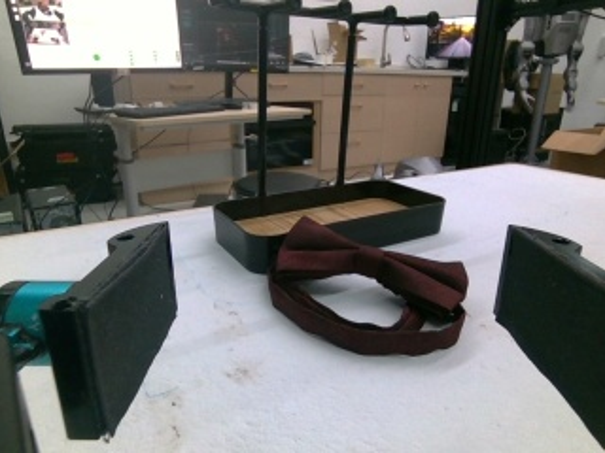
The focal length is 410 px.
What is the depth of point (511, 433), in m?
0.165
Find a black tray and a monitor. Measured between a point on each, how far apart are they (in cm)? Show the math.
Black tray: at (384, 227), depth: about 34.0 cm
Monitor: at (84, 36), depth: about 143.7 cm
Offset across the image: about 105.9 cm
Depth offset = 143.7 - 34.0 = 109.7 cm
Distance = sqrt(offset across the image^2 + depth offset^2) = sqrt(105.9^2 + 109.7^2) = 152.5 cm
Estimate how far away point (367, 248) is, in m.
0.267
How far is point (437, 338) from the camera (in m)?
0.213
